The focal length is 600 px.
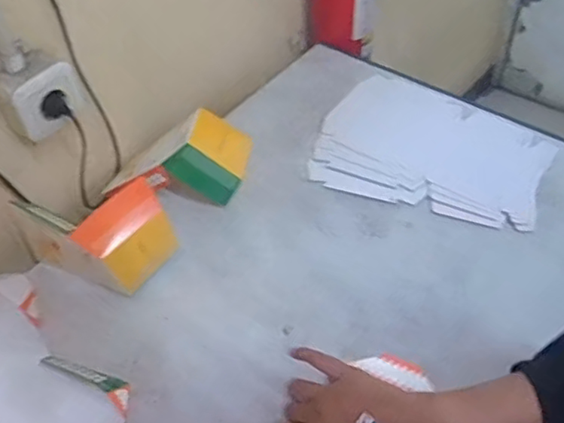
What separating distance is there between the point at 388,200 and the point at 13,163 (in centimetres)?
48.3

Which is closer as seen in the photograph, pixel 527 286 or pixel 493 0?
pixel 527 286

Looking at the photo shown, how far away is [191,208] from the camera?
0.816 meters

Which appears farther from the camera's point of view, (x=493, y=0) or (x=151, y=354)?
(x=493, y=0)

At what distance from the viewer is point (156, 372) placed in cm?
66.3

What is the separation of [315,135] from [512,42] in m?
1.377

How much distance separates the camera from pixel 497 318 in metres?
0.701

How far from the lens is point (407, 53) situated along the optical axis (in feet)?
7.114

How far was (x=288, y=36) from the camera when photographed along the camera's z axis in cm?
107.6

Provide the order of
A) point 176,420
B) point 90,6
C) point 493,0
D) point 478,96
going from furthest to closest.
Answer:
point 478,96, point 493,0, point 90,6, point 176,420

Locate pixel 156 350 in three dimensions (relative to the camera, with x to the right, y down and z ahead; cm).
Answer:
(-14.3, 15.8, 68.0)

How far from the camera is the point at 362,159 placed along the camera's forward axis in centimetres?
86.8

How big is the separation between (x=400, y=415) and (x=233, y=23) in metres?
0.723

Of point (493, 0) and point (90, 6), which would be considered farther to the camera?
point (493, 0)

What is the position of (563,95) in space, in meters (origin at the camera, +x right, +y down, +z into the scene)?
(0.960, -0.394, 2.006)

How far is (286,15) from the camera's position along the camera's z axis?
3.434ft

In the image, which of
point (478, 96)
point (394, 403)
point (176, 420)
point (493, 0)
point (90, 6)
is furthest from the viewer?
point (478, 96)

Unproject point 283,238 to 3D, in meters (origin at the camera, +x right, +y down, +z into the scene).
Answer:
(0.002, 0.035, 0.778)

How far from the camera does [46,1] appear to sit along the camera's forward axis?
0.676 meters

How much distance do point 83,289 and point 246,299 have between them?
20.0cm

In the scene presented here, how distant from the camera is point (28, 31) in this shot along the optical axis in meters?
0.673

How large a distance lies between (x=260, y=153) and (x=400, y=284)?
0.287 metres

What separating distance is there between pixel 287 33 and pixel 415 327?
2.009ft
